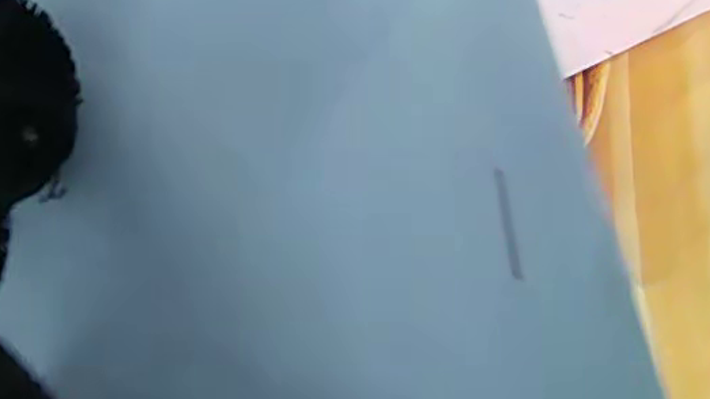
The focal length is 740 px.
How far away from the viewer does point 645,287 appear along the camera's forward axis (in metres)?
0.502

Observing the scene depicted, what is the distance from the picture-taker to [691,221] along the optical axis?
493mm

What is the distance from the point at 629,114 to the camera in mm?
547

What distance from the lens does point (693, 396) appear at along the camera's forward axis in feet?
1.536
